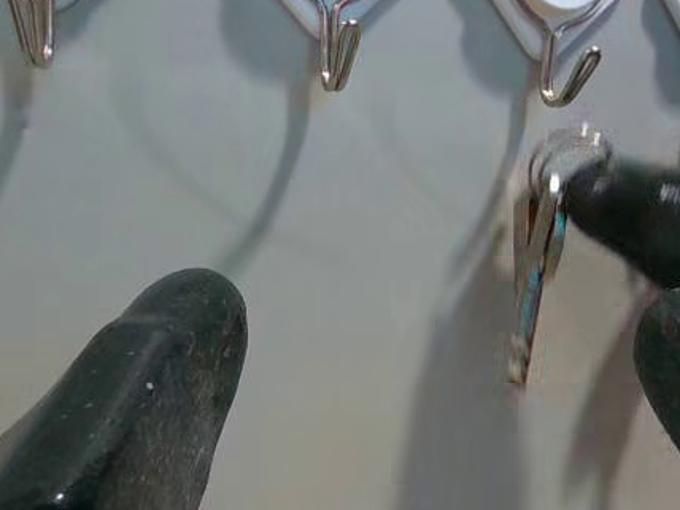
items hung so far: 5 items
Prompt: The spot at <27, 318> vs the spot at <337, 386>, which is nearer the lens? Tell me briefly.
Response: The spot at <27, 318> sits closer.

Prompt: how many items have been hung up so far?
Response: 5 items

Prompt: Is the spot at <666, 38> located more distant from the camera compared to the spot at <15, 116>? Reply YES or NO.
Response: YES

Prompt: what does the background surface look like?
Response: it's a plain, smooth greyish surface with some shadows on it.

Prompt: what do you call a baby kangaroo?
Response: a joey

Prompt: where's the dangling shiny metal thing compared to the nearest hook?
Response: just below the hook

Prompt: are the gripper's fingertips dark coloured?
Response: yes, the fingertips are black.

